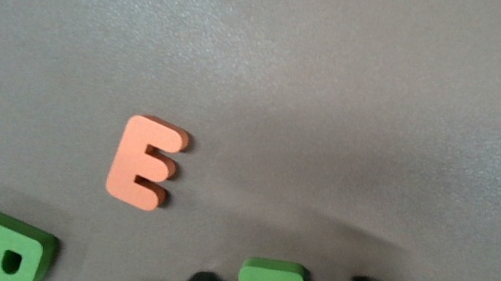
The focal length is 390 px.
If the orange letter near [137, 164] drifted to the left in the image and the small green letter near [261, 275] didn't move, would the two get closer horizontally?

no

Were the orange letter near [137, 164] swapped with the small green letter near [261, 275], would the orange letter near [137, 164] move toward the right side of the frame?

yes

